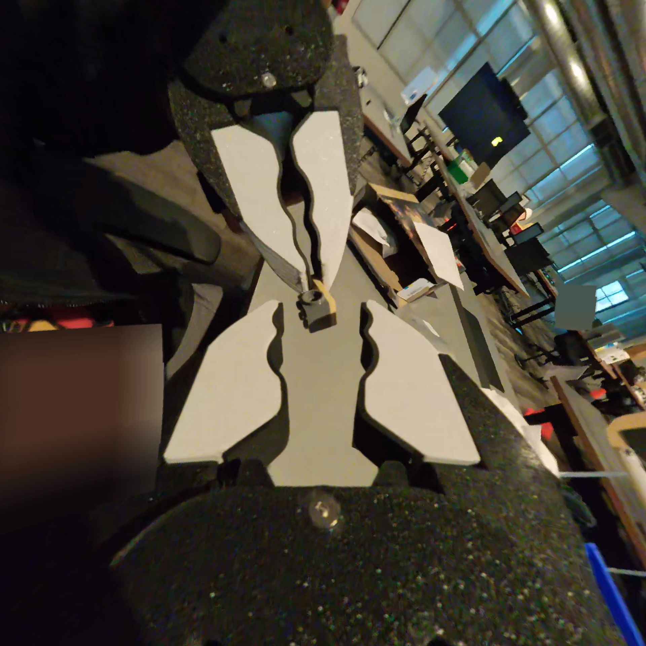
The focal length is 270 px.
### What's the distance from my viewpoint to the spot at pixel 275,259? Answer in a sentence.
The spot at pixel 275,259 appears at a camera distance of 14.9 cm.

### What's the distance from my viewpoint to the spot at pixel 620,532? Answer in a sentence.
The spot at pixel 620,532 appears at a camera distance of 134.1 cm.

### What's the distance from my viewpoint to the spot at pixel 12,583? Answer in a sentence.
The spot at pixel 12,583 appears at a camera distance of 14.0 cm.

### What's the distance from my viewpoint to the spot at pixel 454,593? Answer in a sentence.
The spot at pixel 454,593 appears at a camera distance of 4.1 cm.

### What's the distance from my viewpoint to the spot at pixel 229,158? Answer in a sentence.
The spot at pixel 229,158 appears at a camera distance of 13.2 cm.

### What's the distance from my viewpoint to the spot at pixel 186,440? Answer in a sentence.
The spot at pixel 186,440 appears at a camera distance of 6.5 cm.

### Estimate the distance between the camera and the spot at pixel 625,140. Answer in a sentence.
The estimated depth of the spot at pixel 625,140 from the camera is 467.9 cm.

